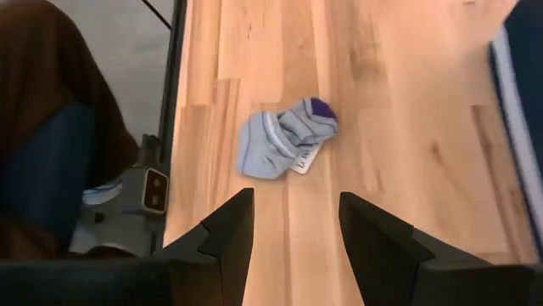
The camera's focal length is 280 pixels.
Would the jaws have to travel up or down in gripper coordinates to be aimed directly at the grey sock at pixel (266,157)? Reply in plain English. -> In the end effector's frame, the vertical direction toward the grey sock at pixel (266,157) is down.
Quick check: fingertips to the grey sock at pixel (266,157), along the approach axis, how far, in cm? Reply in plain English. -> In the gripper's forward direction, the gap from the tips to the grey sock at pixel (266,157) measures 18.0 centimeters.
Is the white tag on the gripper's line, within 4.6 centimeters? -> no
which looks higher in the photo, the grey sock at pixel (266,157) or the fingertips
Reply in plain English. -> The grey sock at pixel (266,157) is higher in the photo.
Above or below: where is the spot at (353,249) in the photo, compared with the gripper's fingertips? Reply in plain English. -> In the photo, the spot at (353,249) is below the gripper's fingertips.
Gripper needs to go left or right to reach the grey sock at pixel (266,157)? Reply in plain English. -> Horizontally, the grey sock at pixel (266,157) is offset from the gripper to the left.
